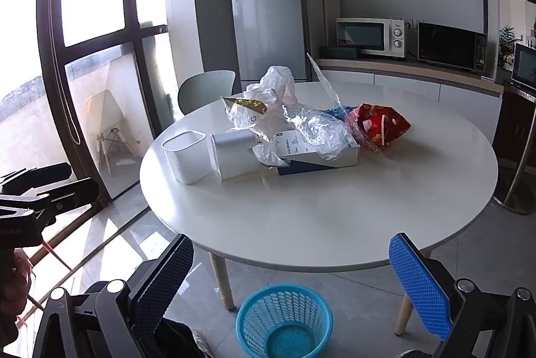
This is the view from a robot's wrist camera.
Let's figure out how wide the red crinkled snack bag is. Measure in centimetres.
It's about 7.8 cm across.
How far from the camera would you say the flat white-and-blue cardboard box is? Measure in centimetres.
That's 32.6 cm.
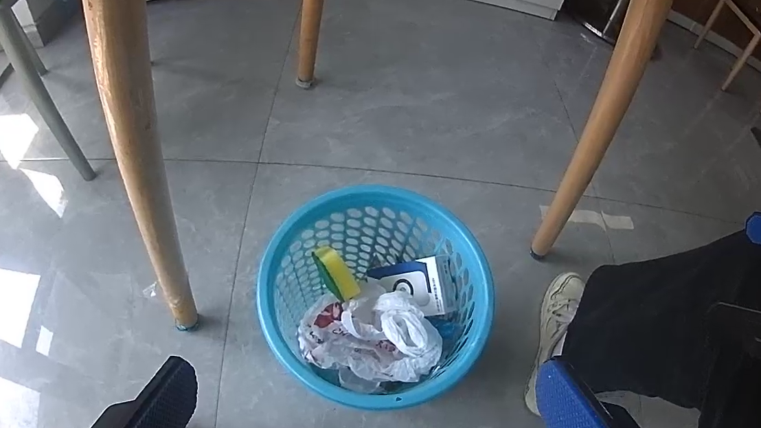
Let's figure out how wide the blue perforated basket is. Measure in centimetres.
It's about 26.1 cm across.
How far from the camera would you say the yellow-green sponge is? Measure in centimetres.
That's 47.4 cm.
